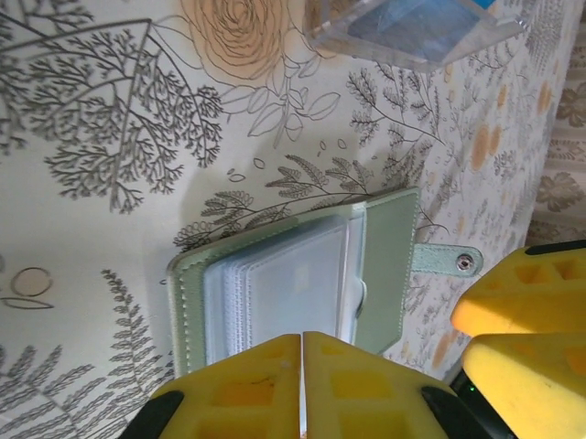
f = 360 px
So how far away from us is the surface at (273, 327) in this picture? Tell me briefly.
=> The surface at (273, 327) appears at a camera distance of 13cm.
Is the surface at (157, 219) farther from the camera than the surface at (556, 315)? (yes/no)
=> No.
The surface at (249, 396) closer than the surface at (428, 326)? (yes/no)
=> Yes.
How far into the scene is the surface at (53, 263), counting from the camera? Tell me briefly.
=> The range from the camera to the surface at (53, 263) is 8cm.
Give the depth of the surface at (402, 149) relative to the camera. Tell me briefly.
=> Seen from the camera, the surface at (402, 149) lies at a depth of 20cm.
how far is the surface at (428, 326) from the surface at (157, 219) in real life
Tell me briefly.
=> Measured point to point, the surface at (157, 219) and the surface at (428, 326) are 28cm apart.
